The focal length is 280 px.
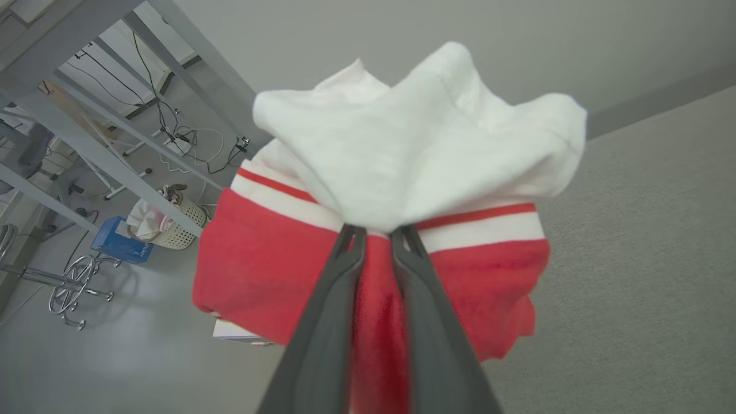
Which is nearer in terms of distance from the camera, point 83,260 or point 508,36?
point 508,36

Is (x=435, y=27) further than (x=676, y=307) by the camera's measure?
Yes

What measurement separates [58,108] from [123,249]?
2.779ft

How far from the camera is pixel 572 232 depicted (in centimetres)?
32.2

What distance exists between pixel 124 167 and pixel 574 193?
3.246 ft

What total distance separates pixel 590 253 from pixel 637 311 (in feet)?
0.221

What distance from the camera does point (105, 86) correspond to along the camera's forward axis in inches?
80.42

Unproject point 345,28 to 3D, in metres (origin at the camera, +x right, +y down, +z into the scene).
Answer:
(-0.030, -0.243, 0.399)

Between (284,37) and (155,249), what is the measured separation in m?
1.359

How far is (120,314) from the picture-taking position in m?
1.172

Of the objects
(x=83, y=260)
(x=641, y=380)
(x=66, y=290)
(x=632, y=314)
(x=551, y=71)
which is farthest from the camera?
(x=83, y=260)

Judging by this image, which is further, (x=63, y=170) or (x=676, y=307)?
(x=63, y=170)

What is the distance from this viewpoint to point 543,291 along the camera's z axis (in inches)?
11.83

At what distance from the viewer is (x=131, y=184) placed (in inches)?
29.79

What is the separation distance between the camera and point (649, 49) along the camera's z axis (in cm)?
46.9

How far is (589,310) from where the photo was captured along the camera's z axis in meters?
0.276

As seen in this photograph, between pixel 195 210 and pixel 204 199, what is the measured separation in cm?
14.4

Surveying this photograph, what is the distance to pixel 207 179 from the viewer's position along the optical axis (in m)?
1.165

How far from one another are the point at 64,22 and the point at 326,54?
0.481 meters

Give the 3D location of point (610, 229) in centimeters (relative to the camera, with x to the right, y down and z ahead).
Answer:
(27.4, 3.7, 30.6)

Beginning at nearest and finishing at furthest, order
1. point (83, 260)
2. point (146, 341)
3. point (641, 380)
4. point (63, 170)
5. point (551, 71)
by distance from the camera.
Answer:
point (641, 380) → point (551, 71) → point (146, 341) → point (83, 260) → point (63, 170)

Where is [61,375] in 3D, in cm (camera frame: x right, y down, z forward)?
(-133.9, 78.6, 112.9)

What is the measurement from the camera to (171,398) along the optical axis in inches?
34.13
